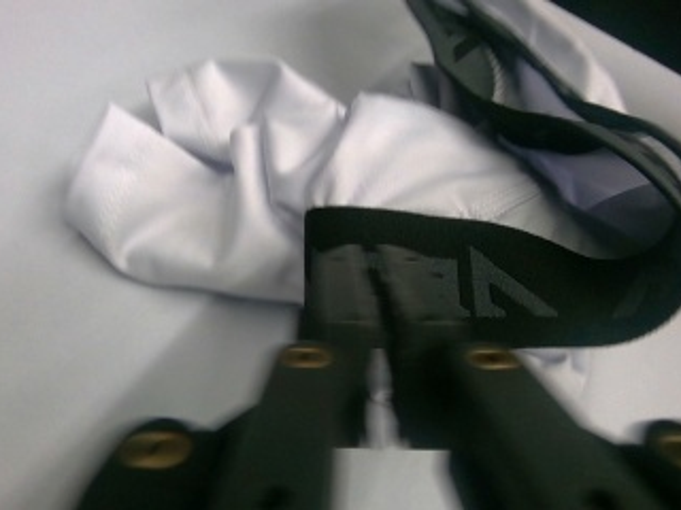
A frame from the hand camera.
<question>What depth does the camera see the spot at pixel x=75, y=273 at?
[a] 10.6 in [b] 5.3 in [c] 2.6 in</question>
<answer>[b] 5.3 in</answer>
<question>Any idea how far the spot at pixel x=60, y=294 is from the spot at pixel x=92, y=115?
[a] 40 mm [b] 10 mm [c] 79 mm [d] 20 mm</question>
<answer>[c] 79 mm</answer>
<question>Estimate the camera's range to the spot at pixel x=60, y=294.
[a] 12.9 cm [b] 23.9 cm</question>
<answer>[a] 12.9 cm</answer>
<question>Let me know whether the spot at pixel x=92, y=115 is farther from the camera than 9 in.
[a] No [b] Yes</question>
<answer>[a] No</answer>
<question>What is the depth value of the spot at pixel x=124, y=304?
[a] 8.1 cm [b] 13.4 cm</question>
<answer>[b] 13.4 cm</answer>
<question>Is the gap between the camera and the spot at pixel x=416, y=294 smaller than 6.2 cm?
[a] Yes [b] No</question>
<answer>[b] No</answer>
